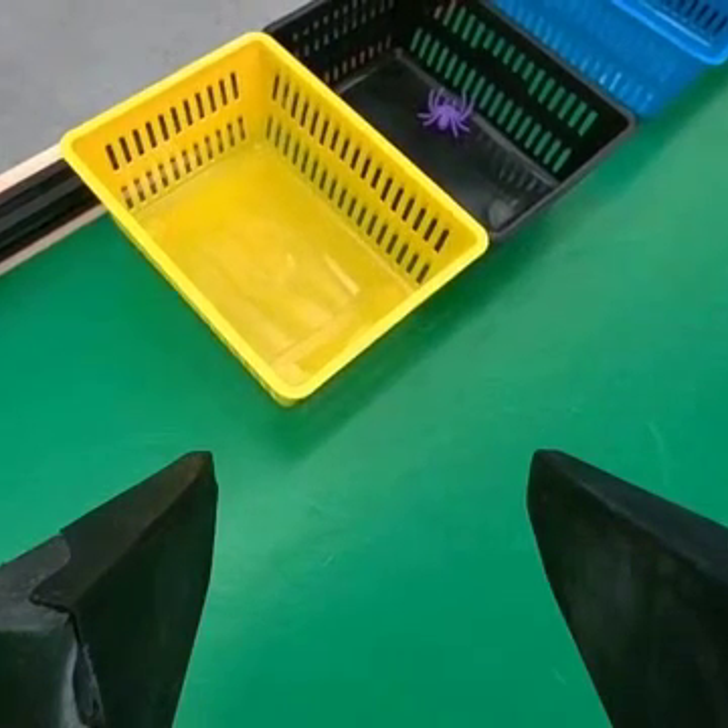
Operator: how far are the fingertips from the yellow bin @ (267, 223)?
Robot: 9.2in.
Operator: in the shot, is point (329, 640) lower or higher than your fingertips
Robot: Lower.
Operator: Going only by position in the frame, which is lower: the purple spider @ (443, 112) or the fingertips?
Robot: The fingertips.
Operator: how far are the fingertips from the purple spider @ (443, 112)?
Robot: 12.0in.
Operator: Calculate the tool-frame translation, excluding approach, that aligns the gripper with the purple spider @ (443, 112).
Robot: 2.4in to the right; 2.6in up.
